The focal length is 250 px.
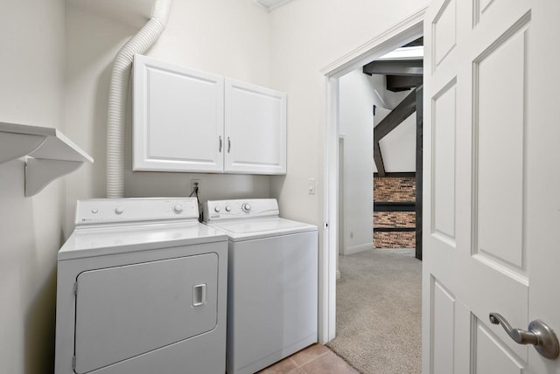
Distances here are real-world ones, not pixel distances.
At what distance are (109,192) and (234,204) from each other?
89cm

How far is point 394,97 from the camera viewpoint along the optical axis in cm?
627

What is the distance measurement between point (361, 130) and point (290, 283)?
3.72m

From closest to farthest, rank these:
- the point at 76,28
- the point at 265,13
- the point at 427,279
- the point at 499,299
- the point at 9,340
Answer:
1. the point at 499,299
2. the point at 9,340
3. the point at 427,279
4. the point at 76,28
5. the point at 265,13

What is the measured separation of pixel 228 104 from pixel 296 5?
1151mm

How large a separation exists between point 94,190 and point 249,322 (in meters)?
1.42

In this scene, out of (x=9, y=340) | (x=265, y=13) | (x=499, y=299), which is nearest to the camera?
(x=499, y=299)

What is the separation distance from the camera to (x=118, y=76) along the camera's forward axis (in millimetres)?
1715

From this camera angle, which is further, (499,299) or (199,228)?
(199,228)

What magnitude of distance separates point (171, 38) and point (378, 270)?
370cm

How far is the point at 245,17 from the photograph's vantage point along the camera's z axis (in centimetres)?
245

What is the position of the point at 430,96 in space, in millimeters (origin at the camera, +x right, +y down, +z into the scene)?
(667, -403, 1126)

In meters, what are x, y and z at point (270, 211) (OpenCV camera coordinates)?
(-0.08, 0.23, 2.33)

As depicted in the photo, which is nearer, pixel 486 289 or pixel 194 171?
pixel 486 289

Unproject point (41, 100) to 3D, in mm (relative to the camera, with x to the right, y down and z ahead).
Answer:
(-1084, -392, 1151)

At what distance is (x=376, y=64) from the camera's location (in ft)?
14.1

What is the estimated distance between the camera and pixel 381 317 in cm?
234

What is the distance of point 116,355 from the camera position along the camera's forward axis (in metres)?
1.23

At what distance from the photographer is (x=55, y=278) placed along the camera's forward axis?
151 centimetres

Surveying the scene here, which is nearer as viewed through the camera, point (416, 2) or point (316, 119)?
point (416, 2)

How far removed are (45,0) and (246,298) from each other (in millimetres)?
1892

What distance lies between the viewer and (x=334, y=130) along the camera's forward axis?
79.7 inches

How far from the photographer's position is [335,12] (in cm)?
189
